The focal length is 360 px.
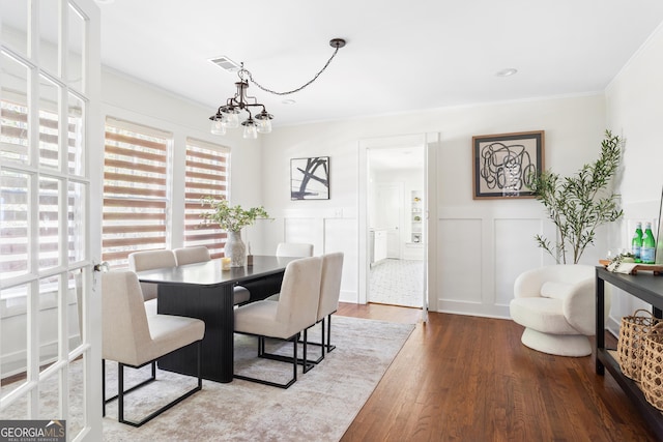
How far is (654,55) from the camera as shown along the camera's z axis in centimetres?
272

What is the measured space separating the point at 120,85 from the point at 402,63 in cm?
266

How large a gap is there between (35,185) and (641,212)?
3.95m

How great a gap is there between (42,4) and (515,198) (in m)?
4.28

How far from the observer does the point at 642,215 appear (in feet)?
9.71

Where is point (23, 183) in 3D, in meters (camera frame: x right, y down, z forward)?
(-0.95, -0.12, 1.11)

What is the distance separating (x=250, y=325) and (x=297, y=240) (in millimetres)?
2861

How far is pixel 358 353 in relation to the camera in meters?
3.06

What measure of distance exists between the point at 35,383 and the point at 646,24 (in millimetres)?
3966

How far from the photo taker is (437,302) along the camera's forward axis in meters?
4.50

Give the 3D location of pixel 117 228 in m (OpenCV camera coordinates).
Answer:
(-2.06, 0.07, 3.47)

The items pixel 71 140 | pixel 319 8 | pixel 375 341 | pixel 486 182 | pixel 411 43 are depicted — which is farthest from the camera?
pixel 486 182

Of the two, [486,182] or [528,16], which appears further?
[486,182]

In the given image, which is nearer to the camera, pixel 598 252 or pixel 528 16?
pixel 528 16

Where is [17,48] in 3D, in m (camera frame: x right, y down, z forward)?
(-0.95, -0.52, 1.09)

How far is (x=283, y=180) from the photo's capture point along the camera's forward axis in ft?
17.9

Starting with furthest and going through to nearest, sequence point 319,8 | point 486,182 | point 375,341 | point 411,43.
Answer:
point 486,182 > point 375,341 > point 411,43 > point 319,8

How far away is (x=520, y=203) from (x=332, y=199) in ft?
7.79

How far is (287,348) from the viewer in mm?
3188

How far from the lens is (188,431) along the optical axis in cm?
192

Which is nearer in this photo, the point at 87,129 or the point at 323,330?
the point at 87,129

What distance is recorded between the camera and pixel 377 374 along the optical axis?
8.69 ft

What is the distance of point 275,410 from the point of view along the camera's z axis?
2.14 m
